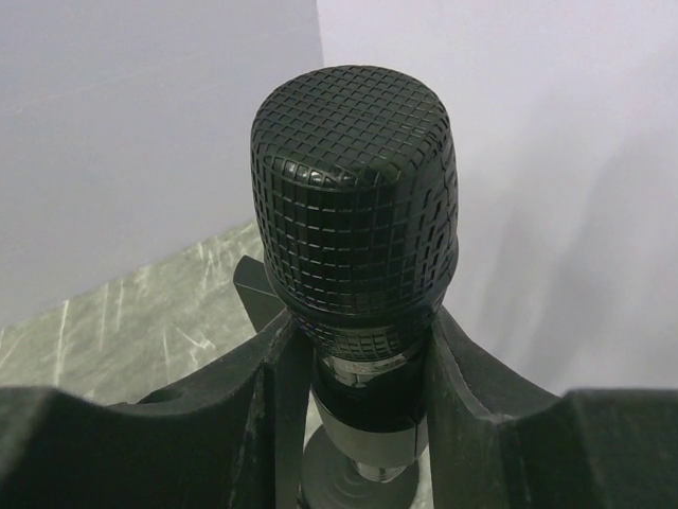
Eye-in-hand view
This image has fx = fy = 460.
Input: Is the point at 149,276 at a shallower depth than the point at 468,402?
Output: no
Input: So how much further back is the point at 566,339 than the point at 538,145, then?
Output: 2.3 inches
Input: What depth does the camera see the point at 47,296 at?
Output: 22.1 inches
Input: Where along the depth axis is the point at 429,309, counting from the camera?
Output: 4.3 inches
